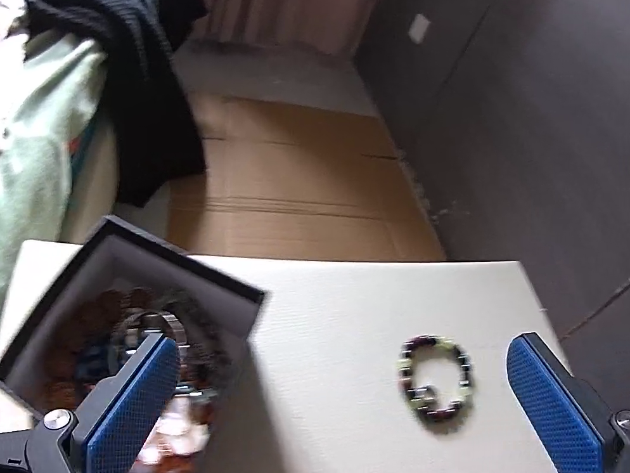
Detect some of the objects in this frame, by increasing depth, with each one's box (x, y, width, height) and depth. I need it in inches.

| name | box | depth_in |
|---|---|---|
| beaded bracelet | [399, 335, 73, 87] | 9.5 |
| brown cardboard sheet | [167, 95, 277, 166] | 39.6 |

